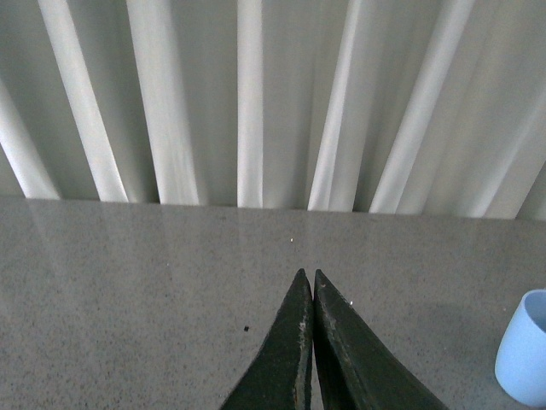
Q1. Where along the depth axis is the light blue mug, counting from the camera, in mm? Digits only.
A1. 331

